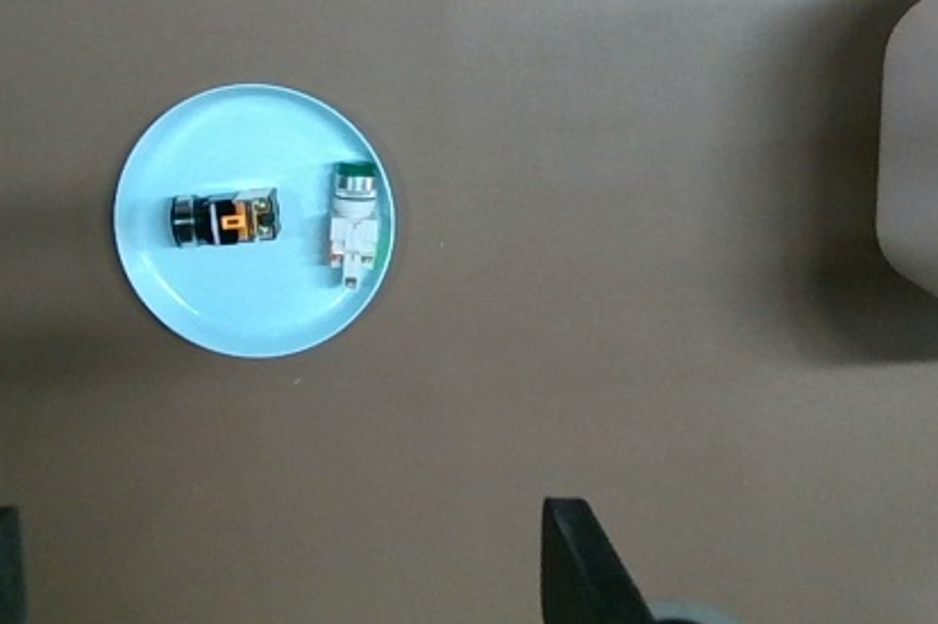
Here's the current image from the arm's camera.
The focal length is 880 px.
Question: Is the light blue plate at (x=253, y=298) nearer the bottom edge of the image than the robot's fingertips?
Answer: No

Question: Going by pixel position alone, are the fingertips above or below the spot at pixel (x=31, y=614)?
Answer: Above

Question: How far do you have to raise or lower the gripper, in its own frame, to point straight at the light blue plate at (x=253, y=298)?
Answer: Down by 5.1 cm

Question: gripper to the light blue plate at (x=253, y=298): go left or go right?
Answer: Left

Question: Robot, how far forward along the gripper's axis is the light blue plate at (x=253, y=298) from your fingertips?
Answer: About 43.8 cm

